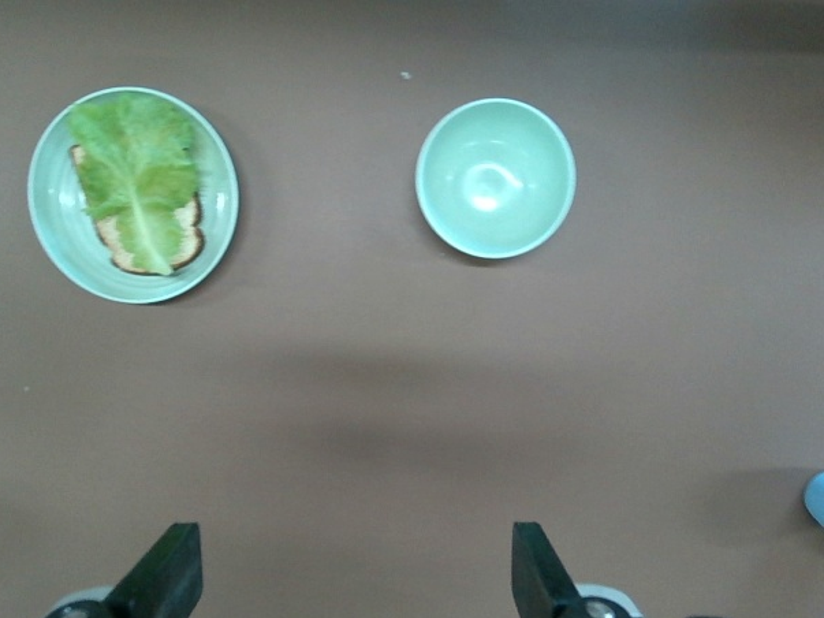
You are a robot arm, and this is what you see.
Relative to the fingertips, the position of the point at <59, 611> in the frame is lower.
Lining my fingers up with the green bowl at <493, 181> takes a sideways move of 10.6 centimeters right.
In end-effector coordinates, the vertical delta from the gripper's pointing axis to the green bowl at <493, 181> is 17.5 centimeters up.
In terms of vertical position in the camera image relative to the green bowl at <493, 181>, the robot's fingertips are further down.
